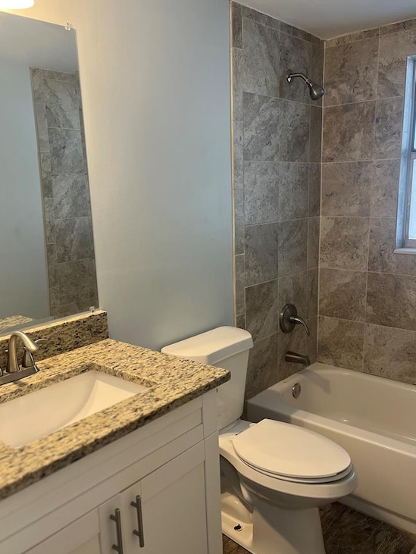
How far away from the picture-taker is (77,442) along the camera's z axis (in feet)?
3.61

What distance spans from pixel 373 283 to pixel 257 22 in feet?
5.03

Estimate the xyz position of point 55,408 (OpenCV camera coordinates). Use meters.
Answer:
(-0.48, 0.41, 1.51)

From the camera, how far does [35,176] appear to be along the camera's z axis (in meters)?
1.58

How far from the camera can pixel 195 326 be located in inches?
88.5

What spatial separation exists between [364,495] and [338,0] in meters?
2.25

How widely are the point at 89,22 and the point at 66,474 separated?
4.75 feet

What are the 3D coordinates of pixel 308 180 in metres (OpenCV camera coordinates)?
(0.59, -0.56, 2.86)

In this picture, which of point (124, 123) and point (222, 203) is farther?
point (222, 203)

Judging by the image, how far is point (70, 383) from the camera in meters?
1.55

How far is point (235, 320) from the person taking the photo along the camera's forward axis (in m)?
2.46

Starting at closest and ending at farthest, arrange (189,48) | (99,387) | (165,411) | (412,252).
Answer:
(165,411) → (99,387) → (189,48) → (412,252)

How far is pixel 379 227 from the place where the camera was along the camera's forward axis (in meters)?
2.78

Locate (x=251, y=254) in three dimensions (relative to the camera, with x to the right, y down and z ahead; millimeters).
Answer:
(223, -117, 2510)

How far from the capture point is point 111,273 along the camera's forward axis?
6.08 ft

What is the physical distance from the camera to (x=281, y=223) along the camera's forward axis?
8.80 feet

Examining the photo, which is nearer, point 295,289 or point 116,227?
point 116,227

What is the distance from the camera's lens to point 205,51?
83.6 inches

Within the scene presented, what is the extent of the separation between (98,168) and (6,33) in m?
0.49

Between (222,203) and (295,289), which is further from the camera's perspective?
(295,289)

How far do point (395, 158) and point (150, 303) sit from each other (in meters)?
1.62

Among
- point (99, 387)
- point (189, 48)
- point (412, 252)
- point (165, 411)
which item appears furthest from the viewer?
point (412, 252)

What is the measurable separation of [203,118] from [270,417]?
1489 mm
